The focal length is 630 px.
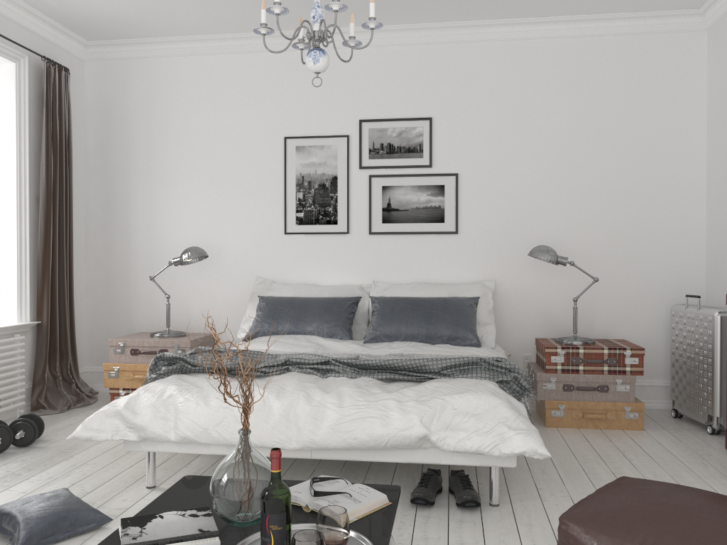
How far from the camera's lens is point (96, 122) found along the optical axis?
549cm

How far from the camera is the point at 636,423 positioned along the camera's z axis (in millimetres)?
4211

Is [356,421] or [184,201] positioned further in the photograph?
[184,201]

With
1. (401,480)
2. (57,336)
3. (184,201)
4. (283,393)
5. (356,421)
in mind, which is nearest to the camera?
(356,421)

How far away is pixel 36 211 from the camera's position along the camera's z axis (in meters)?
4.87

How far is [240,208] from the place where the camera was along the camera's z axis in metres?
5.31

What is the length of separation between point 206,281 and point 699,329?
378 cm

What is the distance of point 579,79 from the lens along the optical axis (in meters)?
4.92

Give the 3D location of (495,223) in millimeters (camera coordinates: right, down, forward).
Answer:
(1056, -394, 5023)

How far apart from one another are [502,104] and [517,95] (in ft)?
0.44

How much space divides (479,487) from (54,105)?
13.8ft

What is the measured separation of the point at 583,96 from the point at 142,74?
3677mm

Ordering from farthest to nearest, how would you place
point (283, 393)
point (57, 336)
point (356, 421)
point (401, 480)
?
1. point (57, 336)
2. point (401, 480)
3. point (283, 393)
4. point (356, 421)

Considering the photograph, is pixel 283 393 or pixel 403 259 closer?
pixel 283 393

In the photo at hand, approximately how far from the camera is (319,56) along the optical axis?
2774 millimetres

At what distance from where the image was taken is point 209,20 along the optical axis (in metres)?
4.95

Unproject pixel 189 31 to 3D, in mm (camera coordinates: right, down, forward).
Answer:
(-1432, -1980, 5171)

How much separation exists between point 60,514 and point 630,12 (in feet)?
16.2

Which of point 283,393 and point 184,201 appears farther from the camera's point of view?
point 184,201

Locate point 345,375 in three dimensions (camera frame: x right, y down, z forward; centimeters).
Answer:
(-9, 53, 325)

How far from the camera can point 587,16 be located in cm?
483

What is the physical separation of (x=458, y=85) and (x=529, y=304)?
1.84 m

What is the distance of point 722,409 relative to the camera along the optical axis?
4036 mm
